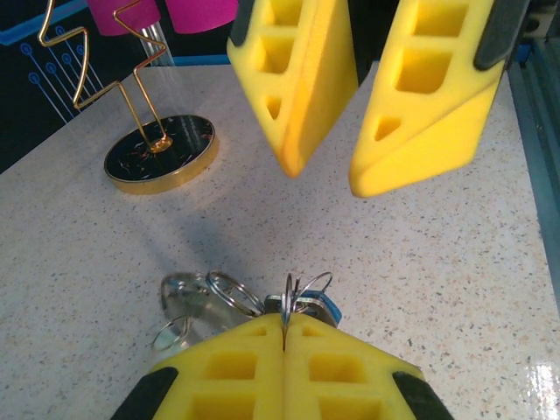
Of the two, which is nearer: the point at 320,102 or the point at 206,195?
the point at 320,102

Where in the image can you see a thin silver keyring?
(287, 302)

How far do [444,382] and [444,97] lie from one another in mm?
217

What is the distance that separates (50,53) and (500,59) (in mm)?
705

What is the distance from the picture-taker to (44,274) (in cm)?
35.5

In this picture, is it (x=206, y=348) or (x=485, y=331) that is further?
(x=485, y=331)

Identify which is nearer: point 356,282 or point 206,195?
point 356,282

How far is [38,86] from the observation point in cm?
56.0

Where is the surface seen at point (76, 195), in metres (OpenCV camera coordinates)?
(-0.268, -0.018, 0.445)

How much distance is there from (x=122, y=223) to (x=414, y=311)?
1.048 ft

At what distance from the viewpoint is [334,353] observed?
0.235ft

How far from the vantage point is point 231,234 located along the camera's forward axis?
1.147 feet

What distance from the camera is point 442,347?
238 mm

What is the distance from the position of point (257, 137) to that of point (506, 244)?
1.032 ft

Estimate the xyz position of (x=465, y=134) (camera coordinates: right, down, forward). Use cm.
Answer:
(4.4, -1.8, 7.9)

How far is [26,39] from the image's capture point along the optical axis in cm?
53.6

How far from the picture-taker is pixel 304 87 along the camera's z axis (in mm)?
90

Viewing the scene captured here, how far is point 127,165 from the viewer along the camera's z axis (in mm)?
438
